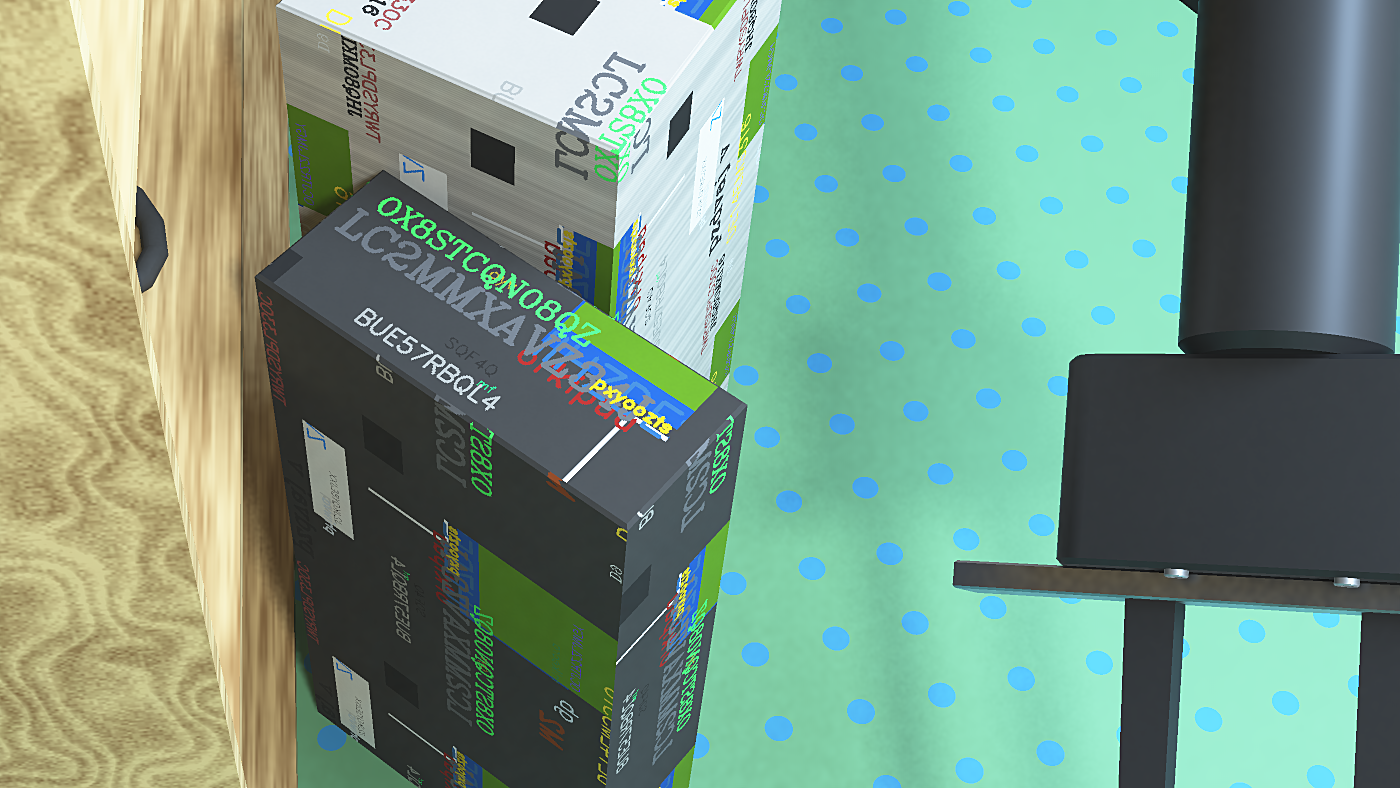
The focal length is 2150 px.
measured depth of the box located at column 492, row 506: 42.4 cm.
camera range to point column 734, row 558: 60.7 cm.
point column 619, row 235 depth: 42.6 cm.
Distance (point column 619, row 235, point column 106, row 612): 13.5 cm.
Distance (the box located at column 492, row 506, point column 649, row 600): 3.7 cm.
